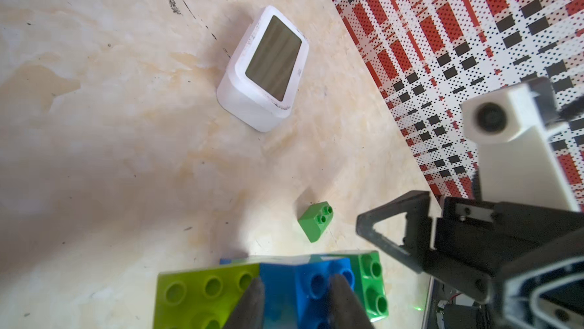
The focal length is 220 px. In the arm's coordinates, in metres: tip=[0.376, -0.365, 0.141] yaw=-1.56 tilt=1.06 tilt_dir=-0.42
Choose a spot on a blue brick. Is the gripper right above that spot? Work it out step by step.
Blue brick: at (297, 327)
Spot straight below the gripper: (294, 288)
Offset right in the image ~ -0.004 m
Offset up in the image ~ -0.012 m
Image right, in the arm's axes = (cos(yaw), sin(yaw)) = (cos(-1.56), sin(-1.56)) = (0.011, -1.000)
Image up, in the arm's axes = (-sin(yaw), cos(yaw)) = (1.000, 0.011)
Move = offset right * image right + offset up * image up = -0.004 * (0.011, -1.000) + (-0.012) * (1.000, 0.011) = (-0.012, 0.004) m
Goal = tip + move = (0.376, -0.365) + (-0.012, 0.004) = (0.364, -0.361) m
Length of the move = sqrt((-0.012)**2 + 0.004**2) = 0.013 m
Lined up (within 0.02 m)? 0.013 < 0.02, so yes
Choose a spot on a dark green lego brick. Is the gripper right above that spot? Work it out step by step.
Dark green lego brick: at (365, 260)
Spot straight below the gripper: (294, 288)
Offset right in the image ~ 0.050 m
Offset up in the image ~ 0.011 m
Image right, in the arm's axes = (cos(yaw), sin(yaw)) = (cos(-1.56), sin(-1.56)) = (0.011, -1.000)
Image up, in the arm's axes = (-sin(yaw), cos(yaw)) = (1.000, 0.011)
Move = offset right * image right + offset up * image up = 0.050 * (0.011, -1.000) + 0.011 * (1.000, 0.011) = (0.012, -0.050) m
Goal = tip + move = (0.376, -0.365) + (0.012, -0.050) = (0.388, -0.415) m
Length of the move = sqrt(0.012**2 + (-0.050)**2) = 0.051 m
Lined up (within 0.02 m)? 0.051 >= 0.02, so no
